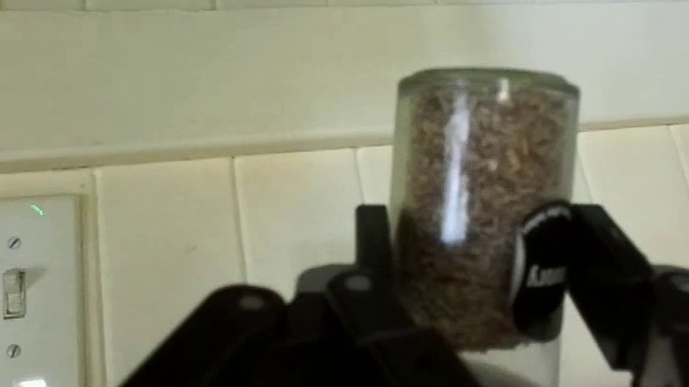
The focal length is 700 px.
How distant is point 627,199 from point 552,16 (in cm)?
14.5

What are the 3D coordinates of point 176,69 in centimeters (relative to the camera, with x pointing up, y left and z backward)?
(7.9, 10.7, -44.3)

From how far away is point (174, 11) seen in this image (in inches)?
17.86

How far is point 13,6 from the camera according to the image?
17.42 inches

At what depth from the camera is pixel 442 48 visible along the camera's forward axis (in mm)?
491

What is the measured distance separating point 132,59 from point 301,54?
10.8 centimetres

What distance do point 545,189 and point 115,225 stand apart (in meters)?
0.319

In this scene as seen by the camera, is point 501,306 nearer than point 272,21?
Yes

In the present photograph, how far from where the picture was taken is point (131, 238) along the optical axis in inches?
16.35

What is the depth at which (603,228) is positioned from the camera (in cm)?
15.0

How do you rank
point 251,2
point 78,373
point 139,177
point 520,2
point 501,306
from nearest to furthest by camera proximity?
point 501,306 < point 78,373 < point 139,177 < point 251,2 < point 520,2

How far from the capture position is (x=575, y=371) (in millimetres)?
451

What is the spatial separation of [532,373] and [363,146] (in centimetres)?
31.8

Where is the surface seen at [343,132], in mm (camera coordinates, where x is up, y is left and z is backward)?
(40, 1, -456)

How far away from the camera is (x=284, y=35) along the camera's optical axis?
0.467 m

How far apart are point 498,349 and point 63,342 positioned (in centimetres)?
30.5

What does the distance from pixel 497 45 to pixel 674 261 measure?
19.5 cm

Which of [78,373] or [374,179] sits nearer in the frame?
[78,373]

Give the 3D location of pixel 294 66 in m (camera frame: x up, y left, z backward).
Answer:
(0.084, 0.033, -0.462)

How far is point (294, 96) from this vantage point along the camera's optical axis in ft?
1.496

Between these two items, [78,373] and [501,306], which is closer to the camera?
[501,306]

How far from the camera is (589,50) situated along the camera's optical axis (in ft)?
1.700

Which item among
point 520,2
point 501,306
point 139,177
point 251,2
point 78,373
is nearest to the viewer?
point 501,306
